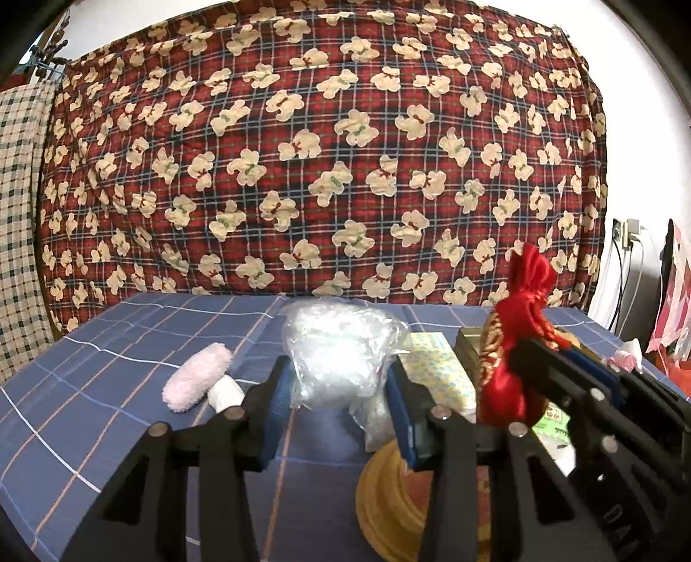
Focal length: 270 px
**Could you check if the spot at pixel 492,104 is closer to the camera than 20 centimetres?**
No

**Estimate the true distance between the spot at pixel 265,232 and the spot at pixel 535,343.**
45.6 centimetres

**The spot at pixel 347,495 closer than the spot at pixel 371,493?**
No

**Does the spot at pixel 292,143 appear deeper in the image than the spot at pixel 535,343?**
Yes

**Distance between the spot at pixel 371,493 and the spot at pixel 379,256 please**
42.6 centimetres

